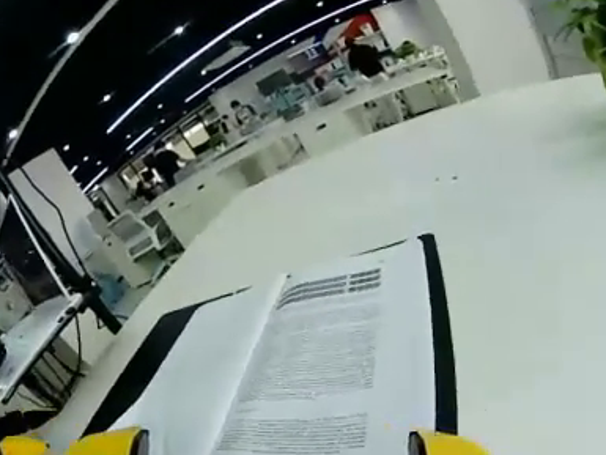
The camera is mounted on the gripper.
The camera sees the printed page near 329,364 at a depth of 26.8 cm.
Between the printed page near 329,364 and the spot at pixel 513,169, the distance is 40.4 cm.
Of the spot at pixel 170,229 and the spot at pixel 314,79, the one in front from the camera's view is the spot at pixel 170,229.
